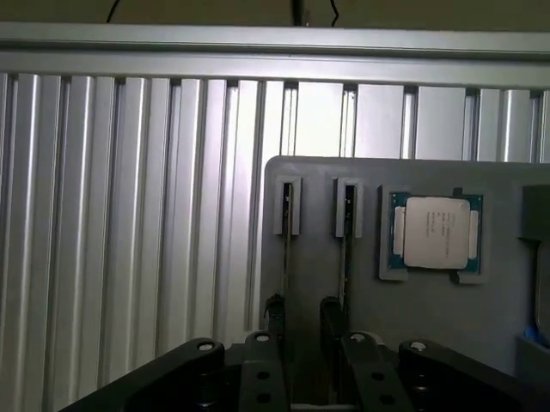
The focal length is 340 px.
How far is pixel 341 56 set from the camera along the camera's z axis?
0.228 meters

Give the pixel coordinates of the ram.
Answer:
[288, 249]

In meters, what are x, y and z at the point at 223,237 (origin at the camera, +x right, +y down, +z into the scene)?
(-0.035, 0.019, 0.229)

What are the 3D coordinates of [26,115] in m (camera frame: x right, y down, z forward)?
(-0.178, -0.068, 0.240)

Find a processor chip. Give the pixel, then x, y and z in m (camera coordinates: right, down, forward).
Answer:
(436, 232), at (0.096, 0.013, 0.199)

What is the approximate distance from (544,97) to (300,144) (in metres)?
0.160

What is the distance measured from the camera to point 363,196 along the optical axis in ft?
0.705

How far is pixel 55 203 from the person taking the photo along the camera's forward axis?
23.8 centimetres

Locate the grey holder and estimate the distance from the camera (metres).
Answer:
[447,318], 0.211 metres

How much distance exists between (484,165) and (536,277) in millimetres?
77

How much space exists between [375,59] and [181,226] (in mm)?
172

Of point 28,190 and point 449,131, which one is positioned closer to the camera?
point 449,131

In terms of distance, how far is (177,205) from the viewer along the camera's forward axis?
9.04 inches

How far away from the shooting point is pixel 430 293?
212 millimetres

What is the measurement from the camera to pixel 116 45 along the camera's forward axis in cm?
23.4

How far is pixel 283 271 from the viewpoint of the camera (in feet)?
0.719

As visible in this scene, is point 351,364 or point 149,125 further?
point 149,125

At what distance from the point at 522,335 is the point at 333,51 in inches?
8.53

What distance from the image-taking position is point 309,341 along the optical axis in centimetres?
21.7

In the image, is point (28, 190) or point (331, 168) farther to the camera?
point (28, 190)
